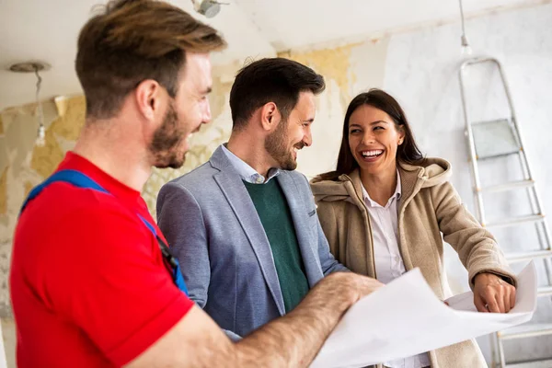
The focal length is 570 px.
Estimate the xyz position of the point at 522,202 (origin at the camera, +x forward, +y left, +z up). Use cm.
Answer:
(418, -180, -14)

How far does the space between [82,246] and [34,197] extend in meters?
0.14

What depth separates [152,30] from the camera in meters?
0.90

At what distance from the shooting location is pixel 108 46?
0.90 metres

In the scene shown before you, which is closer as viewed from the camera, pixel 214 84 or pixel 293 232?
pixel 293 232

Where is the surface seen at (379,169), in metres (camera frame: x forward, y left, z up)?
(2.10, -0.38, 0.05)

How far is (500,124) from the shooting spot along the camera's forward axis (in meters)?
4.19

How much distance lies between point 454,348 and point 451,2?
2.91 m

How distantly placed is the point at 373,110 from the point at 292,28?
2.38 metres

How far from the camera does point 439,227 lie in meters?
2.05

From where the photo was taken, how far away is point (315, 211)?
175cm

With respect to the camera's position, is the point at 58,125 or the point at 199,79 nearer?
the point at 199,79

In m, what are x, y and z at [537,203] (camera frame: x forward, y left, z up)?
(3.96, -1.82, -0.14)

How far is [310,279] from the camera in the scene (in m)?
1.58

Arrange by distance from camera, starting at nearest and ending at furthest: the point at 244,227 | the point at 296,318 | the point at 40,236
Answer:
1. the point at 40,236
2. the point at 296,318
3. the point at 244,227

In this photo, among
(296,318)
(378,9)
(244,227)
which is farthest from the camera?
(378,9)

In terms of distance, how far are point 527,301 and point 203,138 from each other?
3945 mm

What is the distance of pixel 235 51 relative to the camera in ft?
15.5

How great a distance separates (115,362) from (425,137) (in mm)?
4013

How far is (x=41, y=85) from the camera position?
481cm

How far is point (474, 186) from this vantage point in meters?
4.11

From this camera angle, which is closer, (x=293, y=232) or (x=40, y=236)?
(x=40, y=236)

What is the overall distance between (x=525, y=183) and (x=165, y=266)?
3.60 metres
